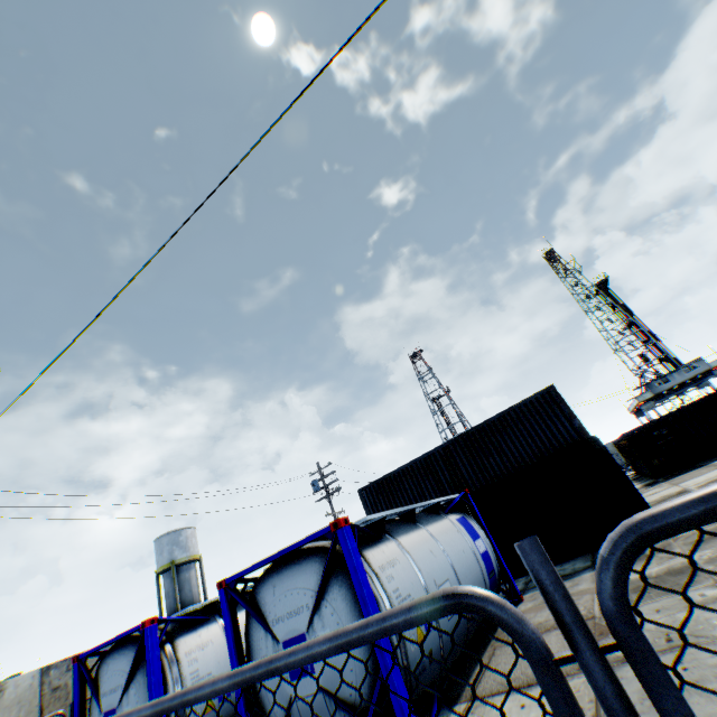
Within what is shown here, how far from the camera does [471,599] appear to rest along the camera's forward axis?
1.02 m

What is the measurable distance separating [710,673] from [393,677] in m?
3.49

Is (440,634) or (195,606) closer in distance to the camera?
(440,634)

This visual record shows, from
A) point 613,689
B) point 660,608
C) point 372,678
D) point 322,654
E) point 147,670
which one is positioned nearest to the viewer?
point 613,689

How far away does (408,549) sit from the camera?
6.77 m

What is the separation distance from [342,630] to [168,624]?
8.77 meters

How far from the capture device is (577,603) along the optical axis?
761 centimetres

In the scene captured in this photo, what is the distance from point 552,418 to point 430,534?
11.8m

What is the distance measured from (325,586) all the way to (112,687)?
19.2 feet

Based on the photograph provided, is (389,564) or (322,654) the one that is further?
(389,564)

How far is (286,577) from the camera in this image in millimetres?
5859

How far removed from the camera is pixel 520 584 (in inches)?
446

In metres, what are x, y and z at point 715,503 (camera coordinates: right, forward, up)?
(0.80, 0.81, -0.33)

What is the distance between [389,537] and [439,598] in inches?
251

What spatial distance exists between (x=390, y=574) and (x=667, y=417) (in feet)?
80.7

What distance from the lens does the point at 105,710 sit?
7.19 metres

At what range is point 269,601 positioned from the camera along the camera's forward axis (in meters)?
5.88

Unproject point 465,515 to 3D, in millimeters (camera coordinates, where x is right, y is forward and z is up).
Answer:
(3066, 10273, -4511)

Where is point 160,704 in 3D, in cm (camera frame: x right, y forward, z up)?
(-85, 154, -149)

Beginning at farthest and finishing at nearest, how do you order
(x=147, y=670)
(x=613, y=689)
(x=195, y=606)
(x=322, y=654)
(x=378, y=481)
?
(x=378, y=481) → (x=195, y=606) → (x=147, y=670) → (x=322, y=654) → (x=613, y=689)

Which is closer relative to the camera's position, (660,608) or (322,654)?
(322,654)

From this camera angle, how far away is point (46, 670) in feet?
44.9

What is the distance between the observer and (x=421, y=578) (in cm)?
635
